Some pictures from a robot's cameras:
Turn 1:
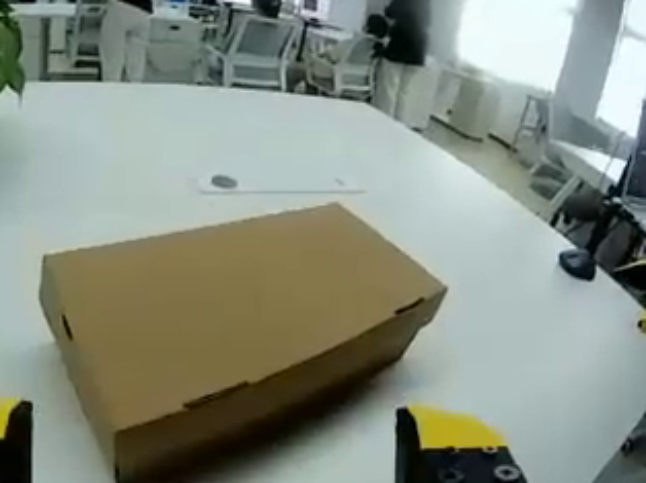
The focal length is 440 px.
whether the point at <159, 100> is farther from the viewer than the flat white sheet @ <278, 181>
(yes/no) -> Yes.
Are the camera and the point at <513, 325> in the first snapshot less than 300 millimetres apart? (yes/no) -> No.
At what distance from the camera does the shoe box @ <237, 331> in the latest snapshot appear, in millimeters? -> 266 millimetres.
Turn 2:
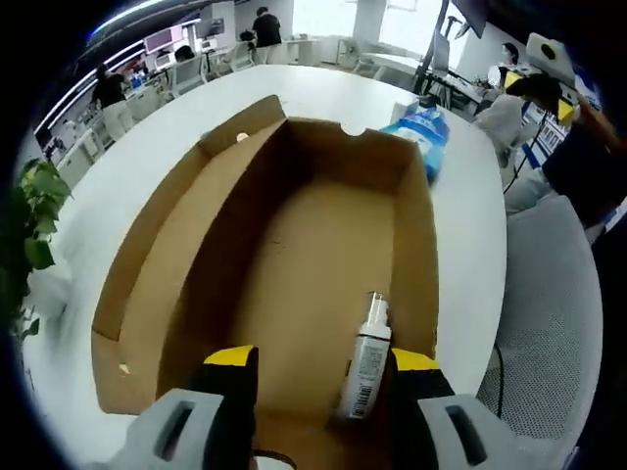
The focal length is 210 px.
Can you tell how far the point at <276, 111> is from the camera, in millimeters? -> 193 millimetres.
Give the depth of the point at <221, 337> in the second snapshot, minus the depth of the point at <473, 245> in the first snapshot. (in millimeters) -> -527 millimetres.
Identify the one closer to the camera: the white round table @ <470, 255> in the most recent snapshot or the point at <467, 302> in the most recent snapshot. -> The point at <467, 302> in the most recent snapshot.
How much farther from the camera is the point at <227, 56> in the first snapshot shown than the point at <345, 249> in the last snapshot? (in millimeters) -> 2311 millimetres.
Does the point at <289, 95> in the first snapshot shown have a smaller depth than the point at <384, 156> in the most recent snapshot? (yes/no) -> No.
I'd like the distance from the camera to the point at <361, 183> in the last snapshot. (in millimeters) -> 253 millimetres.
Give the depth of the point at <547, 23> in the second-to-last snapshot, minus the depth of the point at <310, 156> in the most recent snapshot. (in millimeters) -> 3577 millimetres.
